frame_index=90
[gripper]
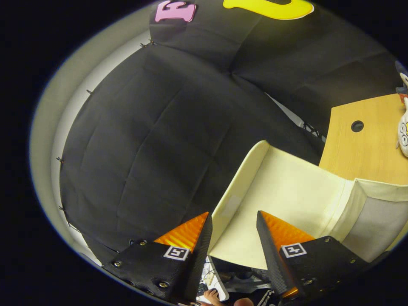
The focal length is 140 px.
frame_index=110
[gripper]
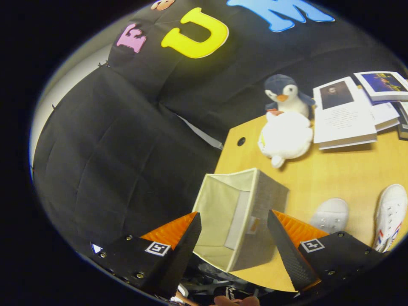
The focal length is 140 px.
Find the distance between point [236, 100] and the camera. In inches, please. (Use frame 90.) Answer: It's roughly 30.2 inches from the lens.
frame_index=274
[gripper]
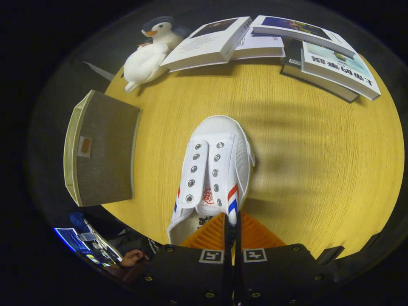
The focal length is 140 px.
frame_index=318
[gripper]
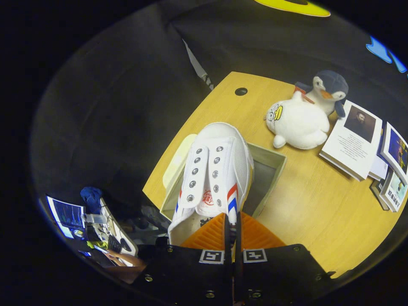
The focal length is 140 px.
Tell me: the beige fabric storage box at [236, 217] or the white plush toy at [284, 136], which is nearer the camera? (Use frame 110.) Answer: It's the white plush toy.
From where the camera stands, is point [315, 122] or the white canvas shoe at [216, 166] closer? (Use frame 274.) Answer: The white canvas shoe at [216, 166] sits closer.
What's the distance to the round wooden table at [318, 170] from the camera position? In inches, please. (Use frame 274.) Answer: The round wooden table at [318, 170] sits about 6.8 inches away.
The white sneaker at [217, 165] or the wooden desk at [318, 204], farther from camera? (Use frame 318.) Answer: The wooden desk.
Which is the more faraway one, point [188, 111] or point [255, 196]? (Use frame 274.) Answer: Point [188, 111] is the farther one.
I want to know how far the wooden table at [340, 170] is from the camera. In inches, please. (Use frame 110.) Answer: Looks like 8.4 inches.
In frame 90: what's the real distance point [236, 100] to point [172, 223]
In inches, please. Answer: ~37.5 inches
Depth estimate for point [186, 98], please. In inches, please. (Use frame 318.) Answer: About 36.1 inches.
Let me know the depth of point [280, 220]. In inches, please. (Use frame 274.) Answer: It's about 7.5 inches away.
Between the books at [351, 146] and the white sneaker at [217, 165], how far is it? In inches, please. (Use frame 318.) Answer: Straight line: 15.2 inches.
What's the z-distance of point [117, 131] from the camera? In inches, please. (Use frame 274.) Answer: 11.9 inches, roughly.
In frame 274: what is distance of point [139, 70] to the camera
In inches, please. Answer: Looks like 11.0 inches.
